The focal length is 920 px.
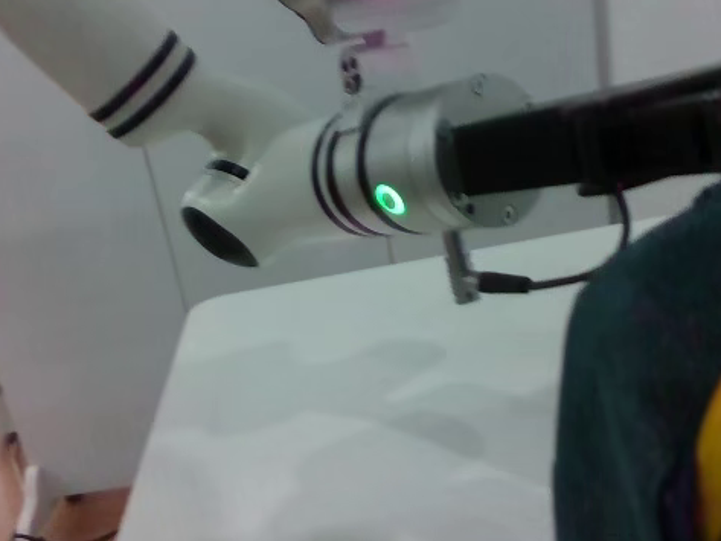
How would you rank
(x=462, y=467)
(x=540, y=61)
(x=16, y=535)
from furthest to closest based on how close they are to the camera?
(x=16, y=535) > (x=540, y=61) > (x=462, y=467)

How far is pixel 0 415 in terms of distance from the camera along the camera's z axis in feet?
6.583

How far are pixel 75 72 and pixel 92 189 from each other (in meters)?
1.170

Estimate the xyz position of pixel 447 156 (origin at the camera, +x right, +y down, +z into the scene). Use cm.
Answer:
(3.2, -4.2, 33.9)

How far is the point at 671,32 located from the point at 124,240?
0.939m

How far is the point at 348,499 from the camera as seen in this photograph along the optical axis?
1.528 feet

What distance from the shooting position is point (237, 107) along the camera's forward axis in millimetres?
436

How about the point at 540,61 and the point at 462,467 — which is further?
the point at 540,61

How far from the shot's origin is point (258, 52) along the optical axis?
1.294 meters

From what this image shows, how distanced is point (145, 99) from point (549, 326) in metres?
0.323

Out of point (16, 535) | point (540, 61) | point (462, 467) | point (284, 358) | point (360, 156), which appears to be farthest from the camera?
point (16, 535)

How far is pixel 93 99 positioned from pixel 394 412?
244mm

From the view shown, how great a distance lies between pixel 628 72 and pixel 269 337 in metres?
0.787

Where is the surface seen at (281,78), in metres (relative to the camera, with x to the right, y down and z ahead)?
(-0.113, -0.273, 1.308)

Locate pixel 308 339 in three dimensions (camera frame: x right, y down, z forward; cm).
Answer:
(-3.6, 4.8, 64.8)

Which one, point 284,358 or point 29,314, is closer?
point 284,358

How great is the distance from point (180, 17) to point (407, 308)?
2.505 feet

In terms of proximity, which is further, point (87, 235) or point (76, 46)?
point (87, 235)

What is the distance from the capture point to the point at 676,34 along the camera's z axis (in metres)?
1.093

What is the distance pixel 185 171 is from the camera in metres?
1.528

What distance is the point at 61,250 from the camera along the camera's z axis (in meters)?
1.590

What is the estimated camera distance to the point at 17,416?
5.690ft

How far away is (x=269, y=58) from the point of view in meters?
1.297
